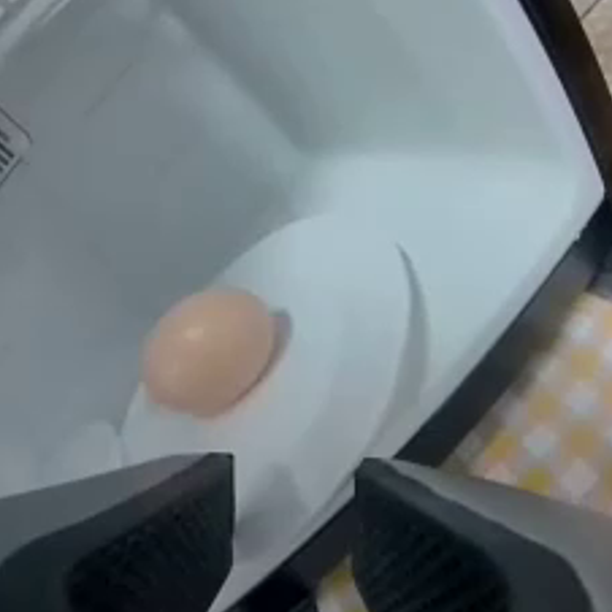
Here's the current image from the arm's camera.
Could you tell me the width of the pale brown egg-shaped food near 212,350, in m? roughly 0.042 m
